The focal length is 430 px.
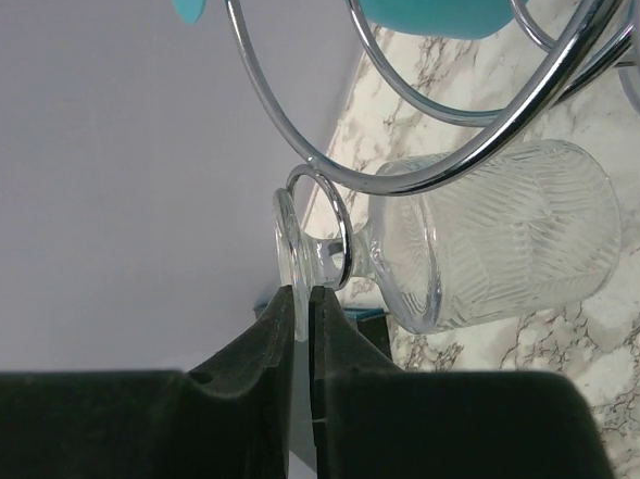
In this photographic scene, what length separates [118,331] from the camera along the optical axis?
80.1cm

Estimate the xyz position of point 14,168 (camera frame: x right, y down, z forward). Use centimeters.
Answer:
(-33.7, -7.8, 47.0)

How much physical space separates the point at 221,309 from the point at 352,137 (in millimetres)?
492

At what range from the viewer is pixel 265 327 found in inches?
4.11

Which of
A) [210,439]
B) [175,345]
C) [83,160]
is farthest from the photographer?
[175,345]

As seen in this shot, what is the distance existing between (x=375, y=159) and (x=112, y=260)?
0.421m

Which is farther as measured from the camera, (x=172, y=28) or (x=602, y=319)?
(x=172, y=28)

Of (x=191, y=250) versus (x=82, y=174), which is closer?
(x=82, y=174)

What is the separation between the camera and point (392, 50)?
18.36 inches

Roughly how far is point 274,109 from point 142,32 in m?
0.340

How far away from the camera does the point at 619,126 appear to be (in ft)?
0.890

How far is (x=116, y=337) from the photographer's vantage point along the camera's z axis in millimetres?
812

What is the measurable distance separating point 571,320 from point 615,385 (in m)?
0.051

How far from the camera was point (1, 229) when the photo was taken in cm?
52.5

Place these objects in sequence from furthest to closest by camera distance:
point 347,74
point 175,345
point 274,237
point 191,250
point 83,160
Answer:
point 175,345 → point 274,237 → point 191,250 → point 347,74 → point 83,160

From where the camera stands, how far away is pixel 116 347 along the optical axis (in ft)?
2.756

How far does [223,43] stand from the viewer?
45.5cm

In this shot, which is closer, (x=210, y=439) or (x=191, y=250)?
(x=210, y=439)

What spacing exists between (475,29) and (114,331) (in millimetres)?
790

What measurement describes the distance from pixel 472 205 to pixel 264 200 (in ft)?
1.801

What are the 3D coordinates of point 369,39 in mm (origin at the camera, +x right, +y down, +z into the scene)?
(21, -82, 175)

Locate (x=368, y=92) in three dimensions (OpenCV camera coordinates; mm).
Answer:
(60, -178, 518)

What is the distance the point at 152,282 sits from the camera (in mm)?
728
